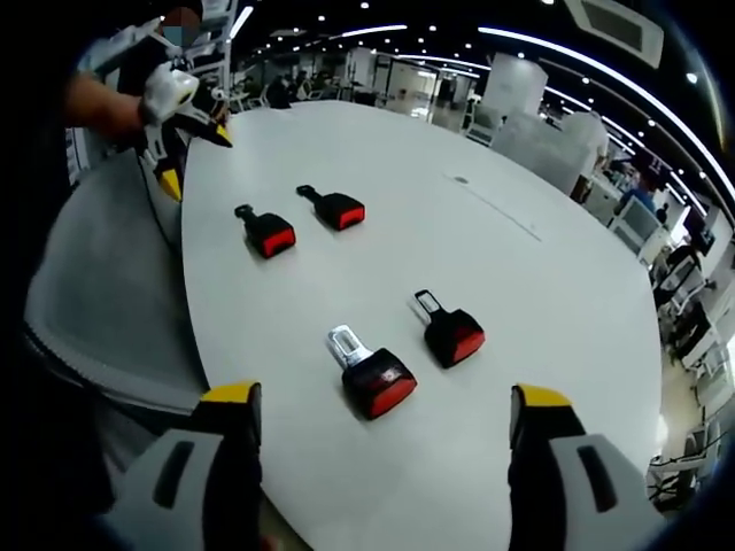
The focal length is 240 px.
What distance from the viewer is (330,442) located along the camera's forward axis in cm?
16.0

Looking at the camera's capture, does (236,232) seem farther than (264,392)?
Yes

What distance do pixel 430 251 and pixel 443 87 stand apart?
5707mm

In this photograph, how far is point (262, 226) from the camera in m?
0.284

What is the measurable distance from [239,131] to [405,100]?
4953 millimetres

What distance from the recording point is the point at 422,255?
32.7 cm

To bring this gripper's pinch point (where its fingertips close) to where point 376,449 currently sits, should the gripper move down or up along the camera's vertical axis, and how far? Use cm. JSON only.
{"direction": "down", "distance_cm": 7.3}

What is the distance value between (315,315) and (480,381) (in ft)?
0.593

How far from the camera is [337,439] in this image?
0.163 meters

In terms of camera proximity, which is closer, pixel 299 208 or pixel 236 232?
pixel 236 232

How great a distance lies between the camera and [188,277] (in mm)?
247

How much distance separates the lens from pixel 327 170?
0.488 meters

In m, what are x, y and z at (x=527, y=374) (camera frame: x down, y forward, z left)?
(0.105, 0.218, -0.170)

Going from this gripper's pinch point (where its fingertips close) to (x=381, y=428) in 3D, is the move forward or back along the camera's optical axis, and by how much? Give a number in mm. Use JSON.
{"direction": "forward", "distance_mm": 48}

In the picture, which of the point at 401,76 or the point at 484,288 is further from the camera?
the point at 401,76

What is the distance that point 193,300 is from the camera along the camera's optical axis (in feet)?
0.743

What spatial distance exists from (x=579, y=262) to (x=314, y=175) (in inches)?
24.29

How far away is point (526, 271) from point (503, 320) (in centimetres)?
13.2

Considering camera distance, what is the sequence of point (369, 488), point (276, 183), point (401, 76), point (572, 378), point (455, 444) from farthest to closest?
1. point (401, 76)
2. point (276, 183)
3. point (572, 378)
4. point (455, 444)
5. point (369, 488)

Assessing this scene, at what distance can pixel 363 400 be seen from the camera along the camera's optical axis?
0.174 meters

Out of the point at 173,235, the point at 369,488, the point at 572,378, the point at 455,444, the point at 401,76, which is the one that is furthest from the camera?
the point at 401,76

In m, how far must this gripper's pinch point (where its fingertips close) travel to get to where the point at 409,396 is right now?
0.085

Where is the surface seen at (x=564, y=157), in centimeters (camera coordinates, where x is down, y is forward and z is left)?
(-54.1, 72.0, -83.0)

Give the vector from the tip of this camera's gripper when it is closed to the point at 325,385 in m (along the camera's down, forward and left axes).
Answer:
(0.028, 0.068, 0.047)

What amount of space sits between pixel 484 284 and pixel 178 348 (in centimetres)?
38.0

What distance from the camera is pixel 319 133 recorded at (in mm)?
721

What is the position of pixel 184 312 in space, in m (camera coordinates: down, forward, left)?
(0.038, 0.222, 0.227)
